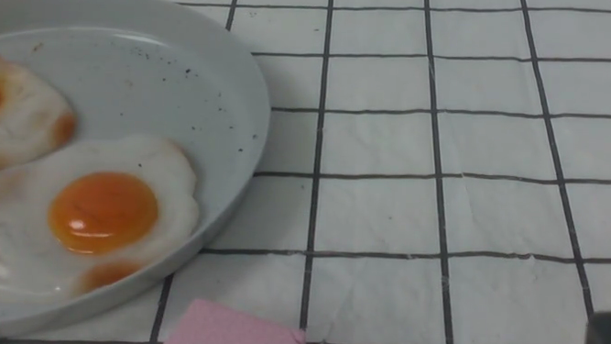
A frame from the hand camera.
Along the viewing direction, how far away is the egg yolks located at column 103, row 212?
Looks like 29.7 centimeters.
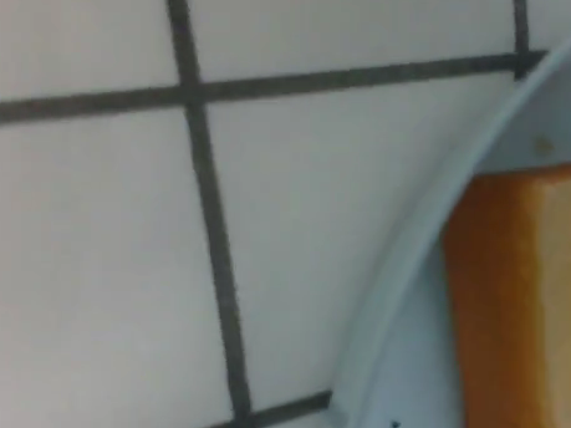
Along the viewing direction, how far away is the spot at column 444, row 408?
Looks like 15.4 centimeters.
